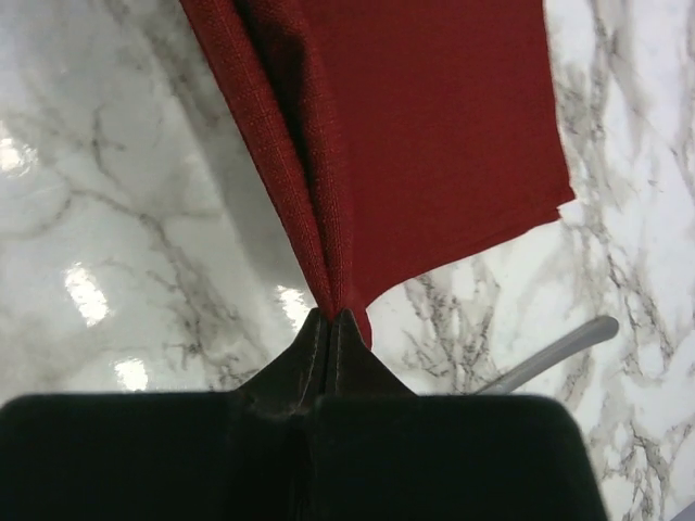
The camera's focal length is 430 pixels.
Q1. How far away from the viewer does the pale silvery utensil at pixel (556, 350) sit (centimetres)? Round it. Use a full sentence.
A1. The distance from the camera to the pale silvery utensil at pixel (556, 350) is 30 cm.

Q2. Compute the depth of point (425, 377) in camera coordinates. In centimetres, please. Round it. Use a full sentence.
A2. Point (425, 377) is at a depth of 27 cm.

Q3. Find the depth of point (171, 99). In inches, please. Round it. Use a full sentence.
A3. In this image, the depth of point (171, 99) is roughly 8 in.

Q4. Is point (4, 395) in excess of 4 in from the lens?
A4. yes

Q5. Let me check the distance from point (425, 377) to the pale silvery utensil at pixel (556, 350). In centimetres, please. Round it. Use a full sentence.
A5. The estimated distance from the pale silvery utensil at pixel (556, 350) to point (425, 377) is 11 cm.

